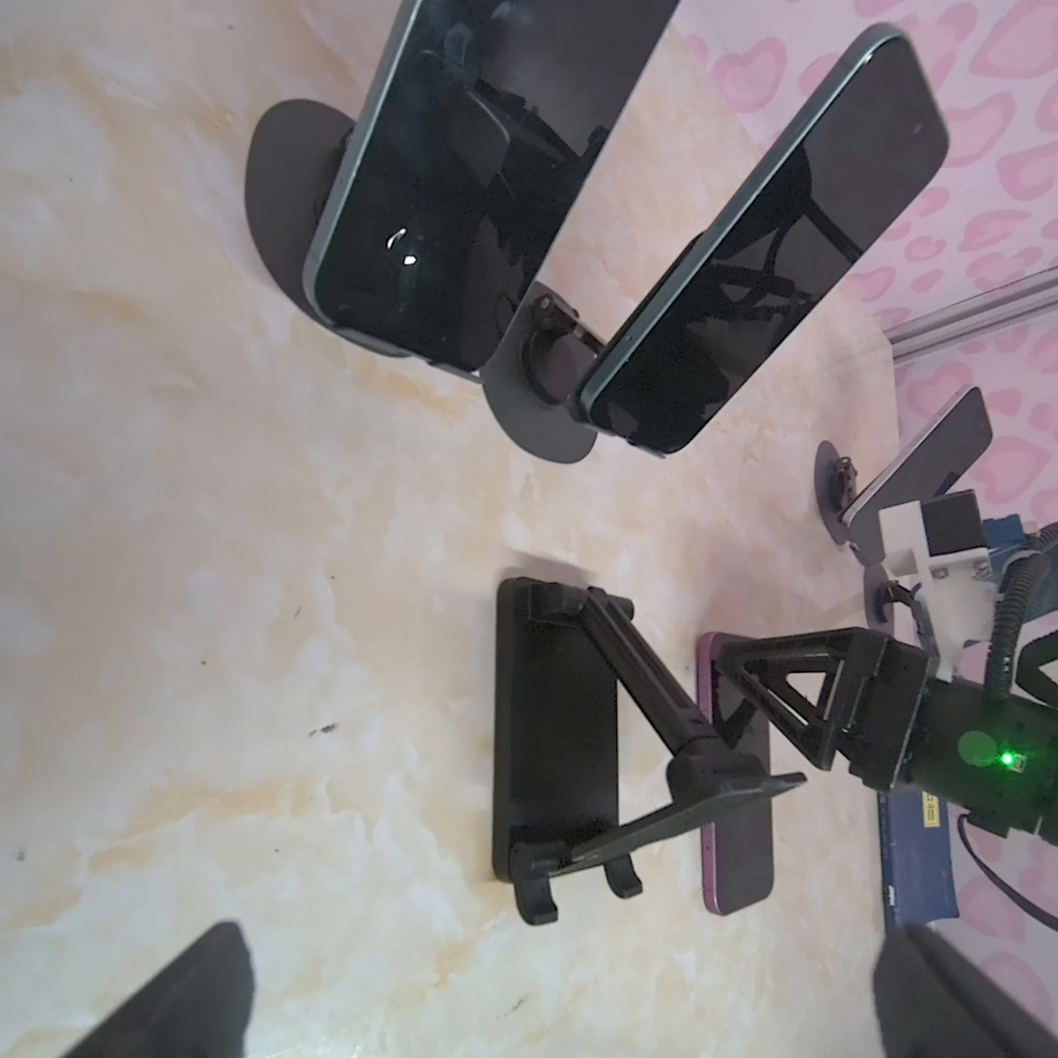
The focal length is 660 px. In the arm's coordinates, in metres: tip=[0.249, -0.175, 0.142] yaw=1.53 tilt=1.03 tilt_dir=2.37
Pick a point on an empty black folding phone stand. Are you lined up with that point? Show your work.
Empty black folding phone stand: at (554, 731)
Going straight down, the gripper lands at: (191, 867)
Error right in the image: about 0.135 m
Error up in the image: about 0.037 m
Image right, in the arm's axes = (cos(yaw), sin(yaw)) = (cos(1.53), sin(1.53)) = (0.041, 0.999)
Image up, in the arm's axes = (-sin(yaw), cos(yaw)) = (-0.999, 0.041)
Move = error right * image right + error up * image up = 0.135 * (0.041, 0.999) + 0.037 * (-0.999, 0.041) = (-0.031, 0.136) m
Target = tip + move = (0.249, -0.175) + (-0.031, 0.136) = (0.218, -0.039) m
Distance to move = sqrt((-0.031)^2 + 0.136^2) = 0.139 m
Lined up (within 0.02 m)? 0.139 >= 0.02, so no
